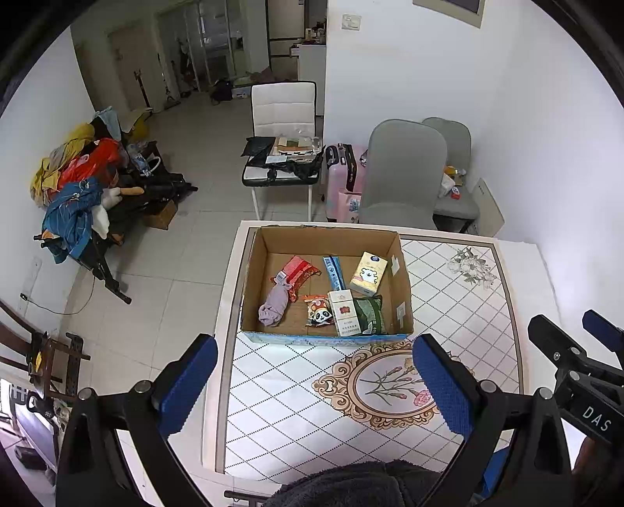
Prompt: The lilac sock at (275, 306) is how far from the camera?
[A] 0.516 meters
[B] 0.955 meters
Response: [A]

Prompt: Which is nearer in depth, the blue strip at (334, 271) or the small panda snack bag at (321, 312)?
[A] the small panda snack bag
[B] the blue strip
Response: [A]

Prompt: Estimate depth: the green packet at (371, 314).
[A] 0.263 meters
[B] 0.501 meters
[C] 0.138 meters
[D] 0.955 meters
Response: [B]

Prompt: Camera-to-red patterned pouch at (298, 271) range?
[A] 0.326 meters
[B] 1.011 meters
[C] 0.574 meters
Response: [C]

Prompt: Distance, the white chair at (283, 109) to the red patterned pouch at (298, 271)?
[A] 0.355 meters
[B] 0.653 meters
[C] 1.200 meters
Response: [C]

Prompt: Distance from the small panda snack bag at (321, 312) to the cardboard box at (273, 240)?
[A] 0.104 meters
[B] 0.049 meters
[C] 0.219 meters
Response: [C]

